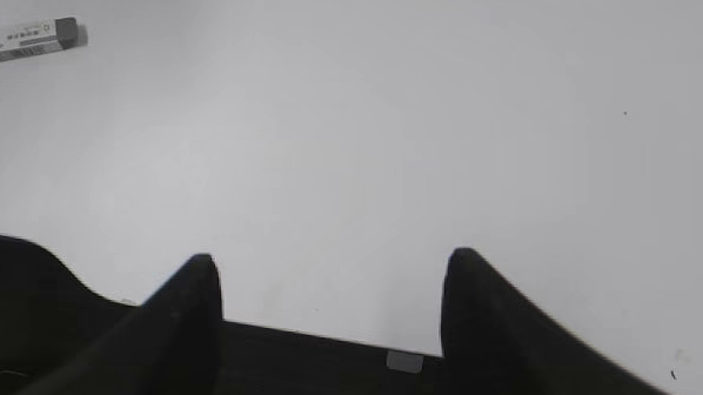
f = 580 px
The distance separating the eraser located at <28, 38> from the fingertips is 0.295 meters.
